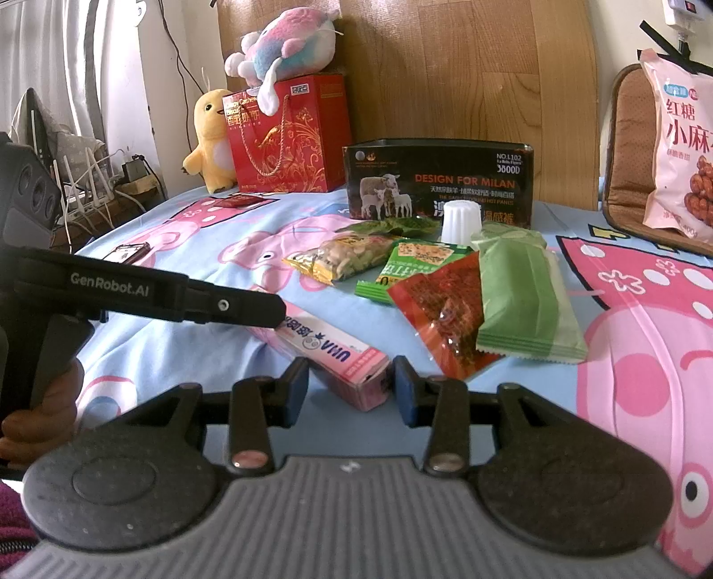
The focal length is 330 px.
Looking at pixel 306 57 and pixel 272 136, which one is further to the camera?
pixel 272 136

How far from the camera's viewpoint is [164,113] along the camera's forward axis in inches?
26.40

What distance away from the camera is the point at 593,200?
386mm

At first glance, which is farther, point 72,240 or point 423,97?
point 72,240

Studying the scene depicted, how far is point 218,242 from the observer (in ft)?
1.203

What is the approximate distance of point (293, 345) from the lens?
14.5cm

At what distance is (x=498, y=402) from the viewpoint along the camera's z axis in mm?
79

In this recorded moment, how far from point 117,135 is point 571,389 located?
3.832ft

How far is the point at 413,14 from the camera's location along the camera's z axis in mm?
383

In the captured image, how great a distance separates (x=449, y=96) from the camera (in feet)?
1.436

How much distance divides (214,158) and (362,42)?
0.363m

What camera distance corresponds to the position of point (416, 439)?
131mm

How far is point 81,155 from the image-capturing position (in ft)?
2.013

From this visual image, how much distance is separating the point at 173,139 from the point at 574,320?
2.942ft

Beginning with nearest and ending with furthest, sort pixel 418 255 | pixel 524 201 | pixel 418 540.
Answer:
pixel 418 540 < pixel 418 255 < pixel 524 201

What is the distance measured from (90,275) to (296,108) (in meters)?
0.455

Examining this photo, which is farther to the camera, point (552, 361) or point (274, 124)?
point (274, 124)

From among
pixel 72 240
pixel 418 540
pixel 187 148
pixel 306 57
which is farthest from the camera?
pixel 187 148

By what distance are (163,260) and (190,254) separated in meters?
0.035

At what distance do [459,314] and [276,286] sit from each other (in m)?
0.143

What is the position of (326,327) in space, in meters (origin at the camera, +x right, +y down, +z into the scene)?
(-0.009, 0.019, 0.148)

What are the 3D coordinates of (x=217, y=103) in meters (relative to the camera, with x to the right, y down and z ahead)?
(-0.253, -0.354, 0.541)

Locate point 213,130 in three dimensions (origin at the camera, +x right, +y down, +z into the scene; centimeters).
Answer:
(-26.2, -30.3, 56.2)
